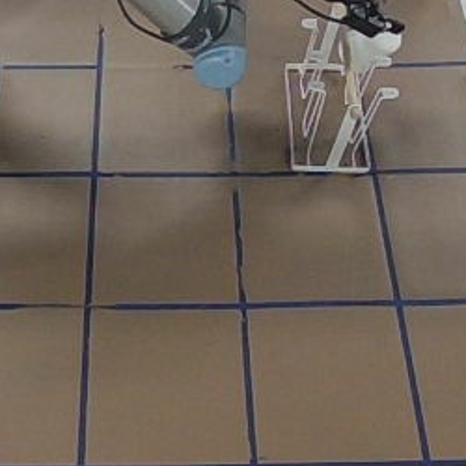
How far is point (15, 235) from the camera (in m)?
1.125
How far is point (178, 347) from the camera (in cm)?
102.9
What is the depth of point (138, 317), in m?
1.055
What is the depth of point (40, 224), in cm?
113.8
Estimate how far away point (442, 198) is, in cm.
114.9
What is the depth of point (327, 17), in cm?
113.8
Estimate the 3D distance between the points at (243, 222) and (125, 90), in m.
0.343
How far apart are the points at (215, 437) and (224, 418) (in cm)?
2.9
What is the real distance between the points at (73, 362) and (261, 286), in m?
0.312
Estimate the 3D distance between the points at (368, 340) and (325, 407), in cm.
12.5
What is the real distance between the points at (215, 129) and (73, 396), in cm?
52.1
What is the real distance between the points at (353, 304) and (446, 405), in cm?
19.0
